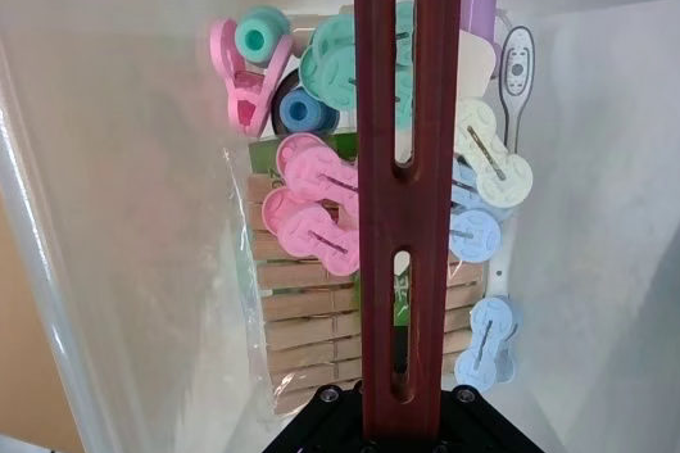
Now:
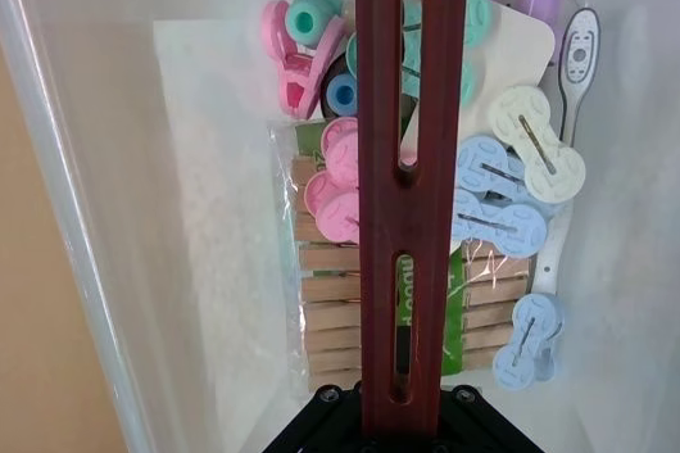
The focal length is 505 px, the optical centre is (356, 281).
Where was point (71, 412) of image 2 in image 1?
[15, 358]
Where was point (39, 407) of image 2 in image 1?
out of view
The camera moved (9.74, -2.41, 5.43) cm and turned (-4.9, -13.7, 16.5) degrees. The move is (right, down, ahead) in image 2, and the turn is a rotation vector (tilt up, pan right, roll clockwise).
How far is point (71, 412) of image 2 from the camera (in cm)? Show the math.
In image 1: (15, 358)
Lens distortion: small
Without the rotation = (15, 358) rotated by (4.9, 13.7, -16.5) degrees = (195, 374)
Parallax in x = 195 - 71 = 124 px
Pixels from centre = 195 - 356 = -161 px
Depth = (focal length * move right - pixels from centre * move ahead) / parallax = (505 * 9.74 - (-161) * 5.43) / 124 = (4918.7 - (-874.23)) / 124 = 5792.93 / 124 = 46.7 cm
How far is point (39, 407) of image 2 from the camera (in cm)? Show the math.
In image 1: out of view, so can't triangulate
Depth by eye ≈ 46.9 cm
